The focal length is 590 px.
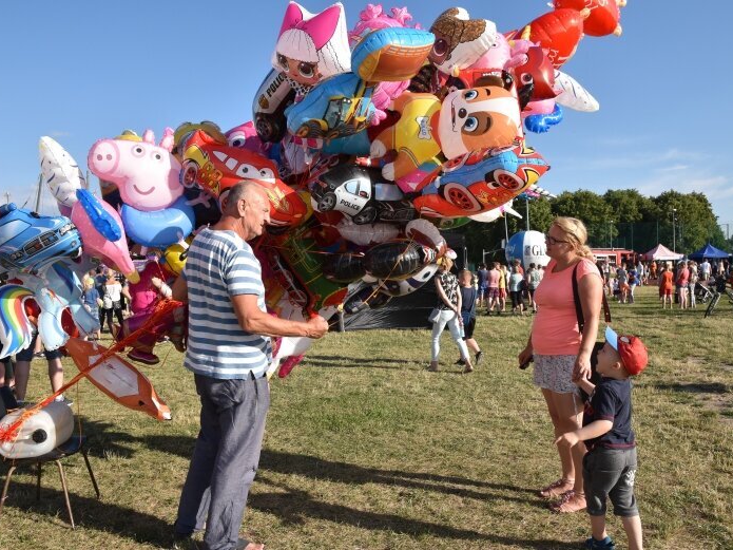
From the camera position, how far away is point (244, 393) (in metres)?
2.85

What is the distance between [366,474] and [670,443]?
252 centimetres

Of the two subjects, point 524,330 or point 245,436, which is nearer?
point 245,436

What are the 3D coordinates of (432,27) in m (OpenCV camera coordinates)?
(0.42, -1.56, 3.71)

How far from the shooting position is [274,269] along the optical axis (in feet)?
13.8

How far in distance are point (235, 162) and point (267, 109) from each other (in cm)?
46

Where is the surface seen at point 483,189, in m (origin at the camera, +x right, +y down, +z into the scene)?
(0.67, -0.49, 3.38)

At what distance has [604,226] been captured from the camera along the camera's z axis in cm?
4867

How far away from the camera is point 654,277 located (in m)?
33.2

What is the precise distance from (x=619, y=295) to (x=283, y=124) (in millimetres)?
20097

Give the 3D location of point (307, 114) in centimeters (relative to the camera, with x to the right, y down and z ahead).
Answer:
(-33, -89, 325)

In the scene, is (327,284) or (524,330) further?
(524,330)

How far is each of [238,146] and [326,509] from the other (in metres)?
2.51

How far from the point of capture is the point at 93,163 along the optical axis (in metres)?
3.64

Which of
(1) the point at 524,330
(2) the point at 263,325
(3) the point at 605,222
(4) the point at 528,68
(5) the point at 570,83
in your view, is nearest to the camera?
(2) the point at 263,325

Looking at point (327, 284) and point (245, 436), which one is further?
point (327, 284)

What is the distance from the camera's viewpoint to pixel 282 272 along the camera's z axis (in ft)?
13.7

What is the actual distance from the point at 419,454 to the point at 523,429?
1.12 meters

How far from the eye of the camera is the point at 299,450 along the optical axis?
15.7ft

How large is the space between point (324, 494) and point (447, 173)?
7.38 ft

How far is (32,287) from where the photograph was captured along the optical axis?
3923 mm

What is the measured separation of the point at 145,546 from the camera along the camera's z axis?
3216 mm

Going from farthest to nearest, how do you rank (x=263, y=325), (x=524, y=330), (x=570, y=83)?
(x=524, y=330) → (x=570, y=83) → (x=263, y=325)
